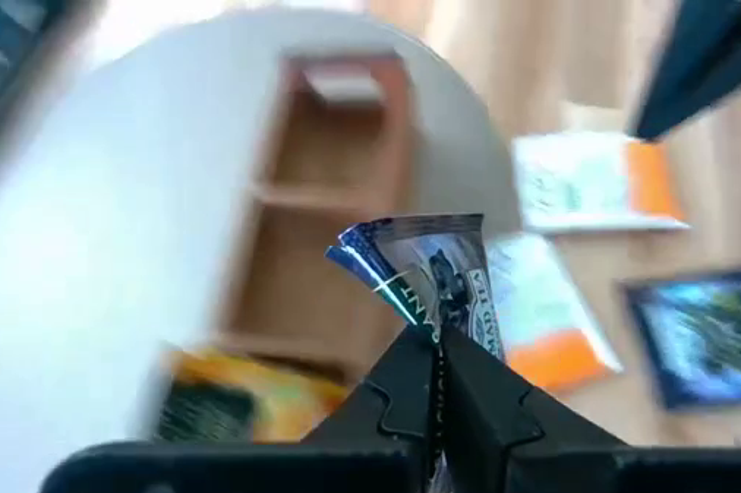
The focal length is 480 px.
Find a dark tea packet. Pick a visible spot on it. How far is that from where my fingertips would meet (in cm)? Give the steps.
Where the fingertips would meet: at (441, 350), depth ≈ 11.0 cm
Dark tea packet: at (724, 334), depth ≈ 22.7 cm
Forward = object depth - fingertip depth = 22.7 - 11.0 = 11.7 cm
Right of the fingertips ≈ 14.8 cm
Down from the fingertips ≈ 1.3 cm
Total distance = √(forward² + right² + down²) = √(11.7² + 14.8² + 1.3²) = 18.9 cm
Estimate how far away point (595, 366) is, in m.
0.230
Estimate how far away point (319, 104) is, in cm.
29.0
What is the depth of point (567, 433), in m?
0.060
